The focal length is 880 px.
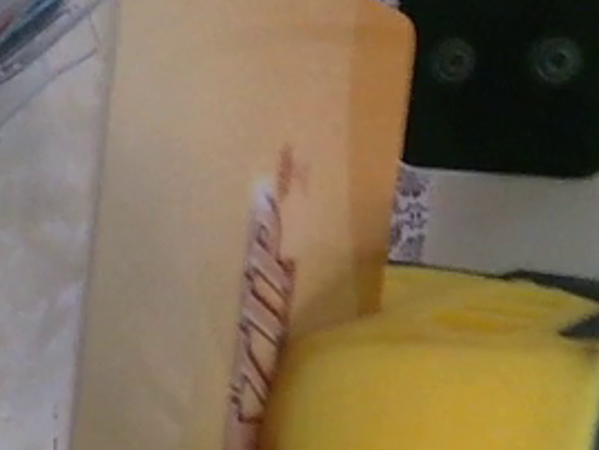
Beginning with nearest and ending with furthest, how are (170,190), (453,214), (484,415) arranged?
(170,190) < (484,415) < (453,214)

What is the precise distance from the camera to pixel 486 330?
106 millimetres

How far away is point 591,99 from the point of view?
0.537 ft

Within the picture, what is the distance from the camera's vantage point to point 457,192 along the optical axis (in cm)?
18.0

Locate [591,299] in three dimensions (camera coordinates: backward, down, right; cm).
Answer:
(-12.9, 1.1, 4.0)

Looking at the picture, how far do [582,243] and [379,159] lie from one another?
0.254 ft

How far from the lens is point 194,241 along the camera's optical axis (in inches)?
3.03

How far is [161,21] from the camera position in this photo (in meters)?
0.07

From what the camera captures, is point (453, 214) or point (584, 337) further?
point (453, 214)

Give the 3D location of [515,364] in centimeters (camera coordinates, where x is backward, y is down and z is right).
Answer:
(-9.6, 1.5, 2.2)

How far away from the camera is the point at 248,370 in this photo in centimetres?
8.7

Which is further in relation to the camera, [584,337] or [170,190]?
[584,337]

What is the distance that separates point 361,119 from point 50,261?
298 millimetres

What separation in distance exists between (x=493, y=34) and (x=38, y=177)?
25.2 cm

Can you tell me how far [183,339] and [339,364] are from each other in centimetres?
2.1

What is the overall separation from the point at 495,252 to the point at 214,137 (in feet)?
0.35

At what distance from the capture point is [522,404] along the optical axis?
0.10 m

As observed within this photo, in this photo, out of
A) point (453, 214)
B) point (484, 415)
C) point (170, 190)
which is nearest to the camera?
point (170, 190)

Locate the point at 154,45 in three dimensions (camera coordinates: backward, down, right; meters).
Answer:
(-0.070, -0.014, -0.012)

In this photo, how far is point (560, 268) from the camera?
0.17 m

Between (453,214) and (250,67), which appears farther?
(453,214)

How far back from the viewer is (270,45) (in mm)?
84

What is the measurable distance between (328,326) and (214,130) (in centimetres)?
3.0
